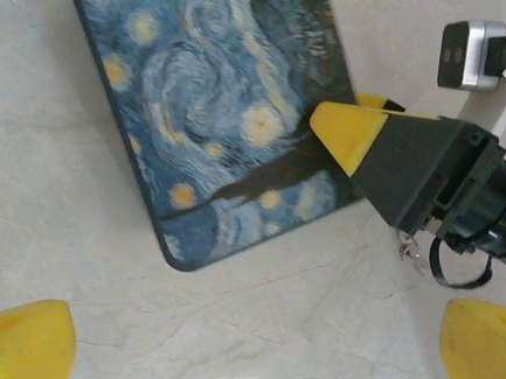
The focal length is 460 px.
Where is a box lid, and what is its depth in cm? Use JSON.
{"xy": [195, 69], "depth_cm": 23.3}
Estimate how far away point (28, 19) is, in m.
0.27
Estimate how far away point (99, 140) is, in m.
0.29
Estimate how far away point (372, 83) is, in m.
0.39
